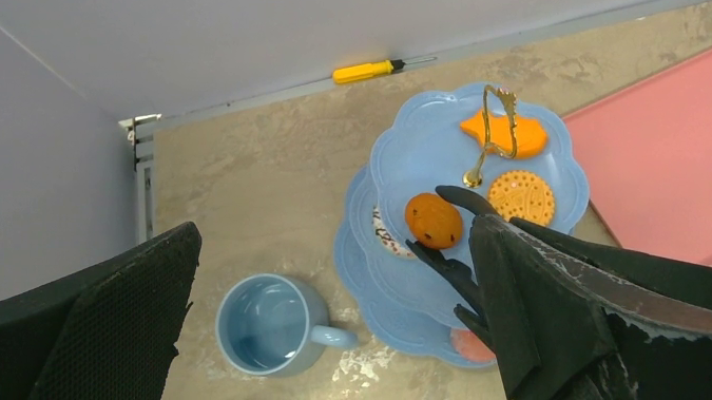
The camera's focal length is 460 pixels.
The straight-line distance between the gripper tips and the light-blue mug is 388 millimetres.
